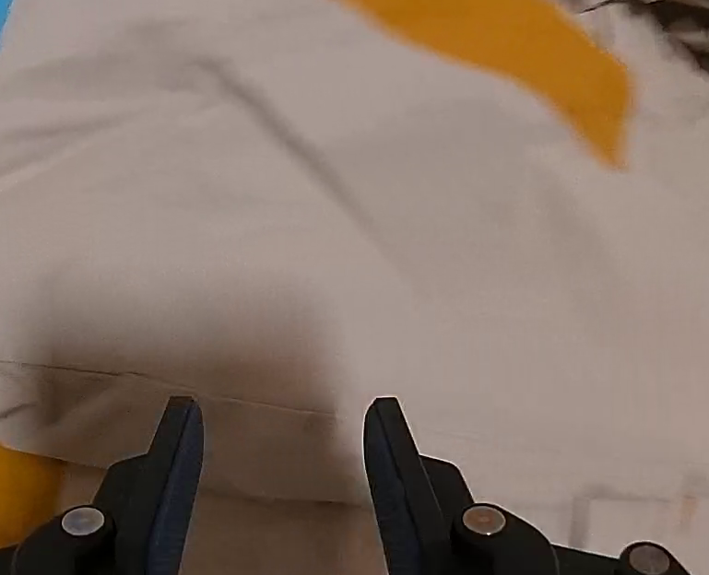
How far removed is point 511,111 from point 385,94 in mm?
56

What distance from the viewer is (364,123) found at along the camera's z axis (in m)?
0.195

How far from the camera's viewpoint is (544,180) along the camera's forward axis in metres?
0.224

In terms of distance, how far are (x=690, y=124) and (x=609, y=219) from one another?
10.7cm

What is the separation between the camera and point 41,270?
14.6 cm

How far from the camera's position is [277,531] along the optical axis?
165 mm

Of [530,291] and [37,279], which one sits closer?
[37,279]

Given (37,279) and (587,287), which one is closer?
(37,279)

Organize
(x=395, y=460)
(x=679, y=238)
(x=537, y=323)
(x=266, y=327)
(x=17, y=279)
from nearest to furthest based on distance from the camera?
(x=395, y=460) → (x=17, y=279) → (x=266, y=327) → (x=537, y=323) → (x=679, y=238)

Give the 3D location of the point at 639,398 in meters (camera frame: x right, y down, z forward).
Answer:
(0.126, 0.049, 0.225)

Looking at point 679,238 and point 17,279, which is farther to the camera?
point 679,238

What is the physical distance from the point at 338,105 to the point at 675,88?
0.214 metres

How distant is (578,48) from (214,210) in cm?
17.4

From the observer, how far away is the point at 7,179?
0.144m

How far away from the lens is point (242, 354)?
0.169 metres

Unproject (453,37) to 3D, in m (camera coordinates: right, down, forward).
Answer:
(0.040, -0.096, 0.204)

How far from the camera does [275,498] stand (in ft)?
0.545

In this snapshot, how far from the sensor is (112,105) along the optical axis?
16.3 cm

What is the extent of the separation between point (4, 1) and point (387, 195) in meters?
0.172

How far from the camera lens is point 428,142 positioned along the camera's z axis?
204mm

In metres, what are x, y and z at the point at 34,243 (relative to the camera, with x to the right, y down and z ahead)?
(-0.092, -0.012, 0.146)

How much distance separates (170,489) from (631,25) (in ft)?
1.070

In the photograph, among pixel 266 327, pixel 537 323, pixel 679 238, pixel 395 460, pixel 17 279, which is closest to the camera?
pixel 395 460
